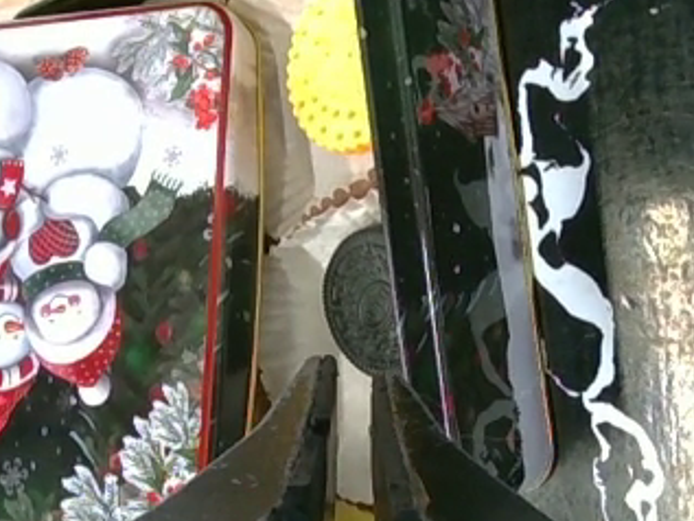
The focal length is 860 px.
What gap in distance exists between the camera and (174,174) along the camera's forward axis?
9.80 inches

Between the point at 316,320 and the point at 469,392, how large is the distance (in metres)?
0.07

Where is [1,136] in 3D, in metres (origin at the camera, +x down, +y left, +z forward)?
(-0.038, 0.107, 0.267)

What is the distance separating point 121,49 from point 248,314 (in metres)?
0.09

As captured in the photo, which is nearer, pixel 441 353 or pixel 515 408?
pixel 441 353

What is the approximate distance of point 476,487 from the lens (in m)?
0.09

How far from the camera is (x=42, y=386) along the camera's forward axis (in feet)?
0.83

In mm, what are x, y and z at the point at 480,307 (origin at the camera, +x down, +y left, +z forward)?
(12, -33, 211)

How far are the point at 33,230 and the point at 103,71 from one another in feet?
0.17

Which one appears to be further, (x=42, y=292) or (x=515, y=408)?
(x=42, y=292)

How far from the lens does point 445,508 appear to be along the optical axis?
84mm

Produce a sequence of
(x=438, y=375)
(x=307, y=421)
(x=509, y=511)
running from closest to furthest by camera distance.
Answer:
(x=509, y=511)
(x=307, y=421)
(x=438, y=375)

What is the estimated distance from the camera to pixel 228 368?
0.799 ft

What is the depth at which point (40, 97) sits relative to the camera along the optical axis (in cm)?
26.3

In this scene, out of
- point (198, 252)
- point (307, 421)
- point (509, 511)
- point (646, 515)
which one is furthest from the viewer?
point (198, 252)

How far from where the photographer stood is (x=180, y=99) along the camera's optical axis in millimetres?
250

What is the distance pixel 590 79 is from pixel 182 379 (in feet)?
0.45

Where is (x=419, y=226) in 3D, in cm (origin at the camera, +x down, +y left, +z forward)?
(-0.8, -1.6, 19.5)

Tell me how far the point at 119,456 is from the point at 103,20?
0.426ft

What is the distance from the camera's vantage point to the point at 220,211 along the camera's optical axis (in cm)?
24.4

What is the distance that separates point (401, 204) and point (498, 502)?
0.11m

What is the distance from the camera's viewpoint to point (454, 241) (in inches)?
8.00
